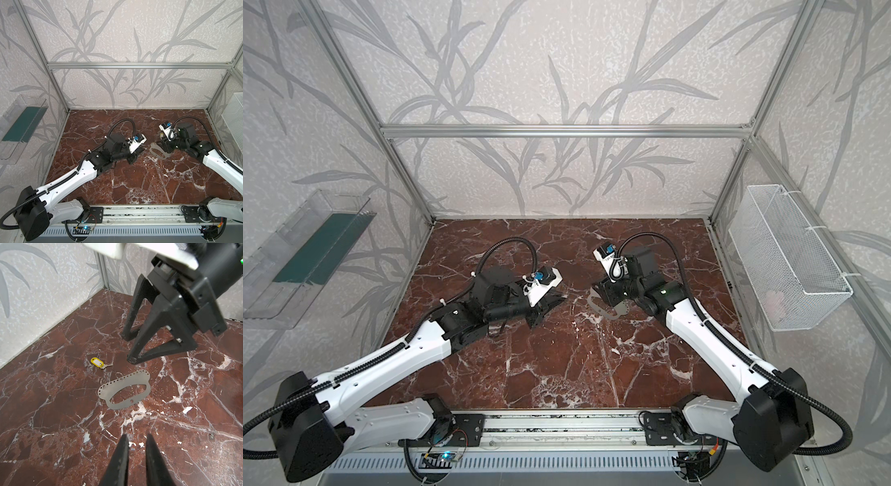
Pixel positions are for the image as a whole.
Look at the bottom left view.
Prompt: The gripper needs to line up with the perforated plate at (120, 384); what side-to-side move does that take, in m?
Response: 0.043 m left.

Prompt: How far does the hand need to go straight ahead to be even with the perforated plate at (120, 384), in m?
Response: 0.255 m.

